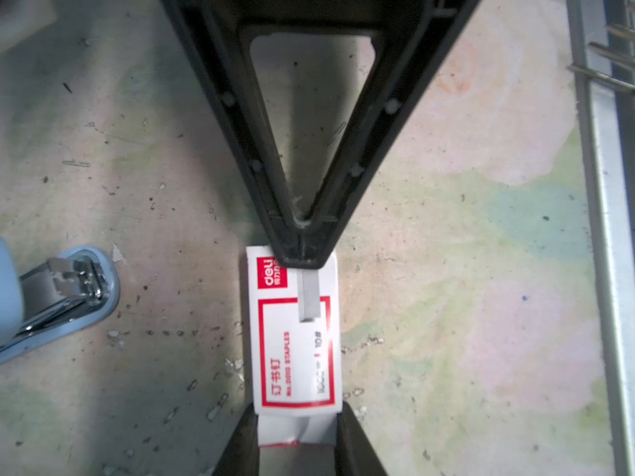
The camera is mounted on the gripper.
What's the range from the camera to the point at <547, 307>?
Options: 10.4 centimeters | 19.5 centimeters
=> 10.4 centimeters
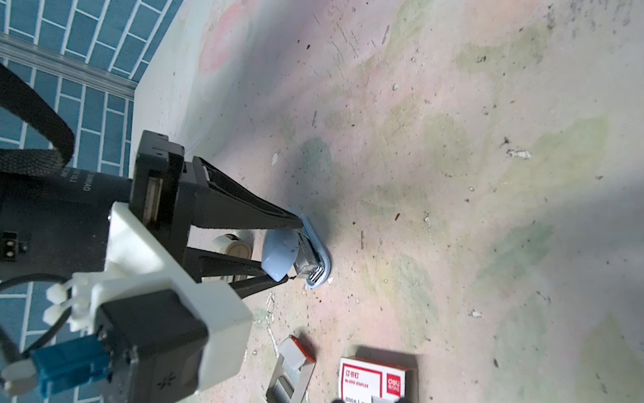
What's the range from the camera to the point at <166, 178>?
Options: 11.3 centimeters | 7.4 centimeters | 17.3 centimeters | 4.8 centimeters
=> 17.3 centimeters
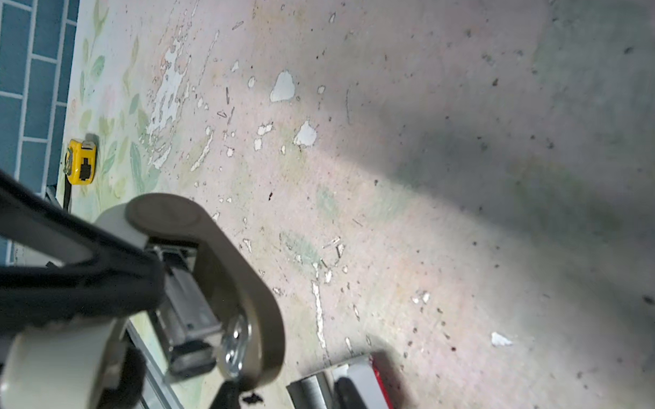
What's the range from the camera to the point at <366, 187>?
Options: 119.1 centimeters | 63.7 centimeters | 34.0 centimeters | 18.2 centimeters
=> 18.2 centimeters
